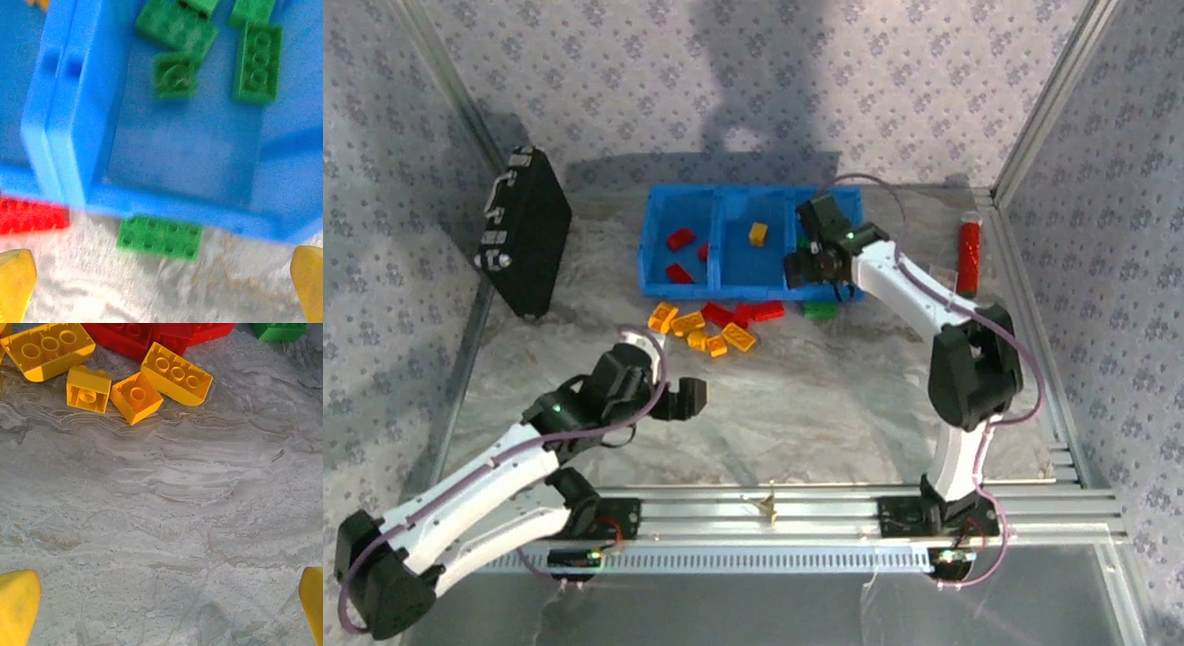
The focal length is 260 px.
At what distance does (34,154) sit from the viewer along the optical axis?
0.407ft

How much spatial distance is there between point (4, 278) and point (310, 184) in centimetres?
15.3

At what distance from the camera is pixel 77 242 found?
0.22 m

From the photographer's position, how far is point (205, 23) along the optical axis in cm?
21.5

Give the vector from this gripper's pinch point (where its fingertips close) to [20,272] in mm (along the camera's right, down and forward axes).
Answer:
(-47, 1, -8)

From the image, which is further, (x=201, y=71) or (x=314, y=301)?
(x=201, y=71)

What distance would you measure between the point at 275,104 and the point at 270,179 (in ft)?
0.21

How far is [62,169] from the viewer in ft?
0.43

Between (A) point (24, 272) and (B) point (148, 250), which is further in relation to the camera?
(B) point (148, 250)

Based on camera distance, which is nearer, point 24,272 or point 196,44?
point 24,272

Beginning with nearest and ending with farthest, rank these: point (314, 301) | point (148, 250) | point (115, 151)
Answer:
point (314, 301), point (148, 250), point (115, 151)

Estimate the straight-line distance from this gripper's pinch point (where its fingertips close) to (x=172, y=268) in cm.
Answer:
13.7

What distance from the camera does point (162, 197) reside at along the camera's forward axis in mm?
169

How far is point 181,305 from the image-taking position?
0.713 feet

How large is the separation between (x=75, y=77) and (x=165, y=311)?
19.5 cm

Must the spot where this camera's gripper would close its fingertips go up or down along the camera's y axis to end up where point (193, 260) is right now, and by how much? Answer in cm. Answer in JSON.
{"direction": "down", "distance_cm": 4.1}

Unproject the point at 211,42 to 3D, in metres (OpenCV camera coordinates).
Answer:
(0.041, -0.097, 0.215)

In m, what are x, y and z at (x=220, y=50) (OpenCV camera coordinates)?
(0.053, -0.099, 0.234)

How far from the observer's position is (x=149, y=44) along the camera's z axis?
0.23 m

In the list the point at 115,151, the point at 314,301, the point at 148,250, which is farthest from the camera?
the point at 115,151

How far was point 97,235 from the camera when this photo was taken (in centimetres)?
21.8

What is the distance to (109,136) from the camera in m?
0.20

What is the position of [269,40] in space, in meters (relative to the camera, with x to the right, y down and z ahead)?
(0.089, -0.100, 0.217)

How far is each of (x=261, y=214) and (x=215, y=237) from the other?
0.06 meters

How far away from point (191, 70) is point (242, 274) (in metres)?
0.17

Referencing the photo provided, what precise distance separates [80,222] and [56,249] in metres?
0.03

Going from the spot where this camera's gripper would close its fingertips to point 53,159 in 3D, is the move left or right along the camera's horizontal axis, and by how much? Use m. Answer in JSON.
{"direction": "left", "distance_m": 0.052}
